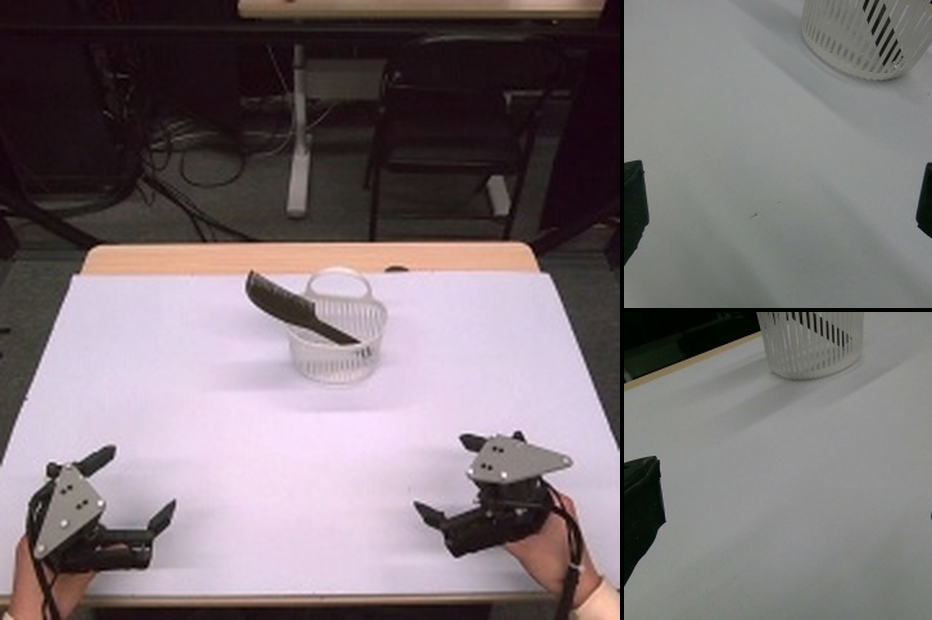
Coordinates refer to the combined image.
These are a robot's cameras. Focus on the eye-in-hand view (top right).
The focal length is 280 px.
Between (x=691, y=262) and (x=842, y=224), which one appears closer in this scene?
(x=691, y=262)

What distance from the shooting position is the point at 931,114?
26.1 cm

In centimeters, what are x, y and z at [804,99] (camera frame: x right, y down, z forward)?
(2.3, -4.8, 24.6)

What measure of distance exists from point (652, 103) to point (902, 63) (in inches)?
8.62

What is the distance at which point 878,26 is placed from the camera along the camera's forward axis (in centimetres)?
22.7

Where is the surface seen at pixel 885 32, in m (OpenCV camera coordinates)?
(0.086, -0.098, 0.231)

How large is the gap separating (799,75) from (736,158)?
11.6 cm

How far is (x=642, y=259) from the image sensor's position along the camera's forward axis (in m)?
0.145

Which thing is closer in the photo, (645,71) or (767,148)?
(767,148)

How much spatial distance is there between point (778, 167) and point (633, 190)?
0.418 ft

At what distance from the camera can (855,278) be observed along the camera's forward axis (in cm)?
16.1

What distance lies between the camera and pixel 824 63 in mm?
284

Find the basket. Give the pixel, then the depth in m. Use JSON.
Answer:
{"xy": [872, 35], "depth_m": 0.235}

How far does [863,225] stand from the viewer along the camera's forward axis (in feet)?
0.597

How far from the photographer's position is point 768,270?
6.08 inches

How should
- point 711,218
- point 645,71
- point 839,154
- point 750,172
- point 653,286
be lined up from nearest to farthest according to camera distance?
point 653,286 < point 711,218 < point 750,172 < point 839,154 < point 645,71

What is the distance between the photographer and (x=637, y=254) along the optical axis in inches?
5.71

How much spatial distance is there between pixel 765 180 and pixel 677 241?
68 millimetres
